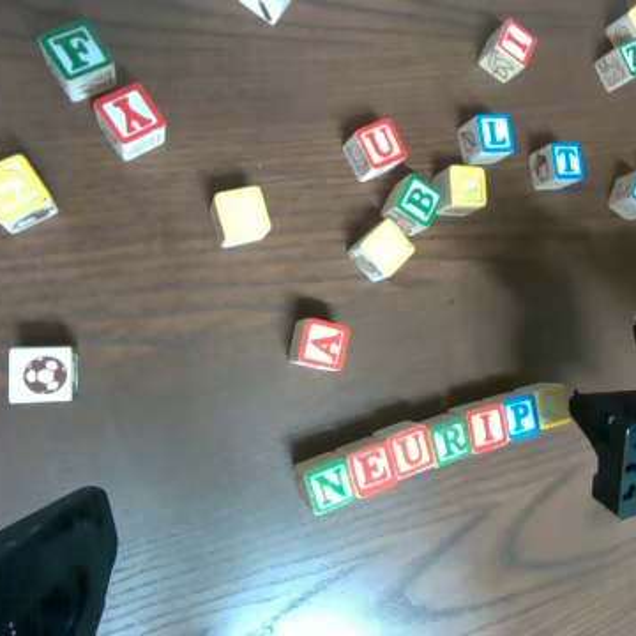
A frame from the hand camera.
Would sliding the yellow cube seen at (x=239, y=212) a little rightward in the image bring it nearer to the blue-faced cube seen at (x=557, y=165)?
[A] no
[B] yes
Answer: [B] yes
Once the picture is given a quarter turn to the right, is the yellow cube seen at (x=239, y=212) positioned higher or lower than the blue-faced cube seen at (x=557, y=165)?
[A] lower
[B] higher
Answer: [B] higher
